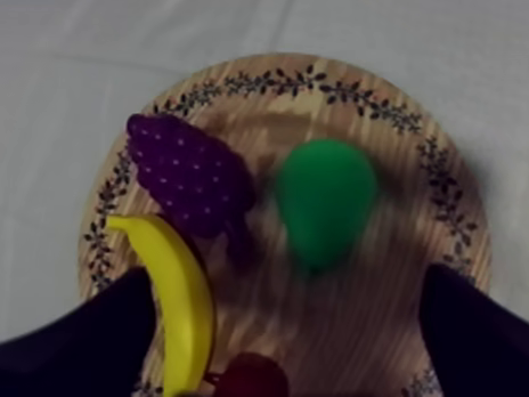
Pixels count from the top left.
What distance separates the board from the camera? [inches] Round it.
Around 11 inches

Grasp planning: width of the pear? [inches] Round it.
Around 2 inches

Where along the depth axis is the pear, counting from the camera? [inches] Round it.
Around 10 inches

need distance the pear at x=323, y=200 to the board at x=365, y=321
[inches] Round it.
Around 4 inches

